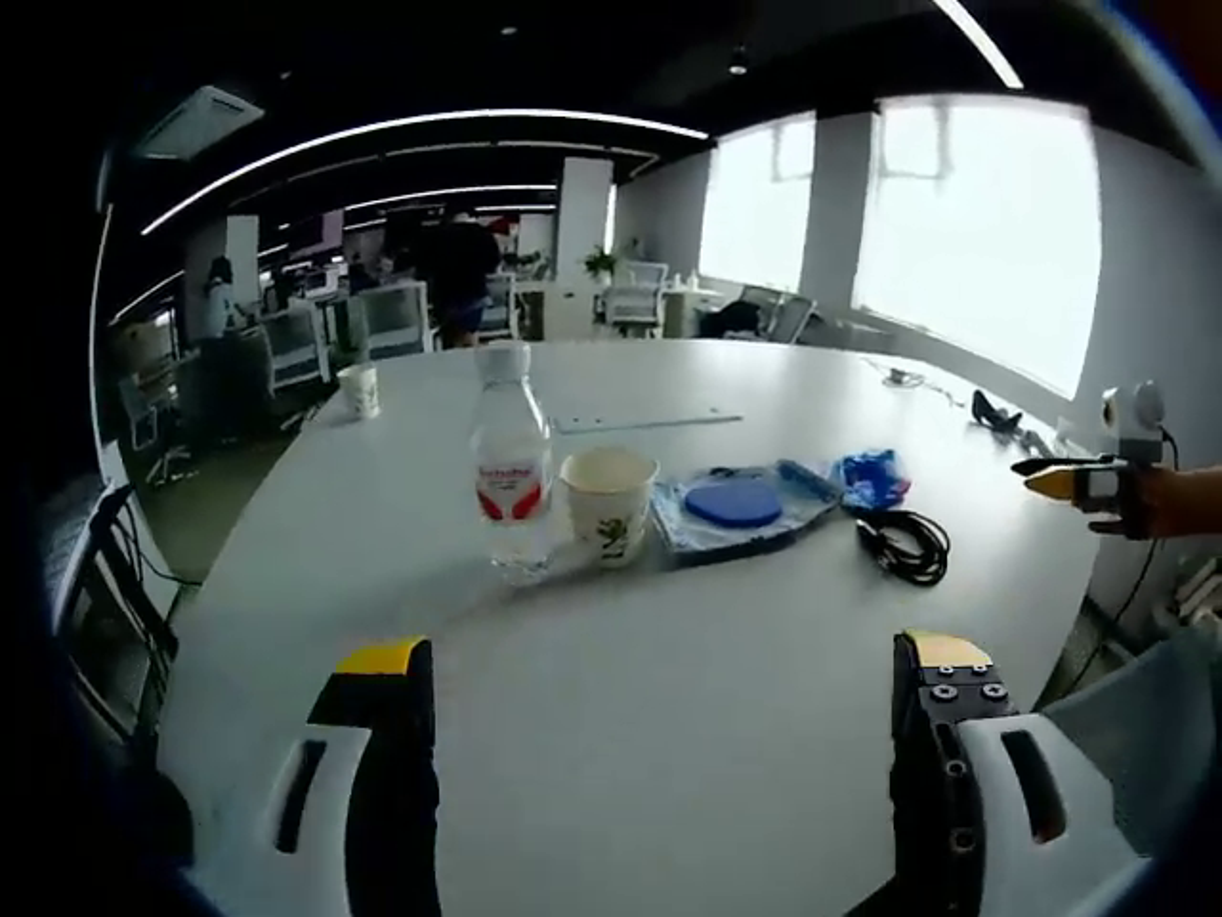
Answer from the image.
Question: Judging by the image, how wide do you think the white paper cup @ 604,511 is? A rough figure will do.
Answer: 6 centimeters

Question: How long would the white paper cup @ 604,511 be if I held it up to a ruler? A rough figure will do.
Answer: Best guess, 8 centimeters.

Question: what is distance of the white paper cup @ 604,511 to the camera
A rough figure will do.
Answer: Roughly 28 centimeters.

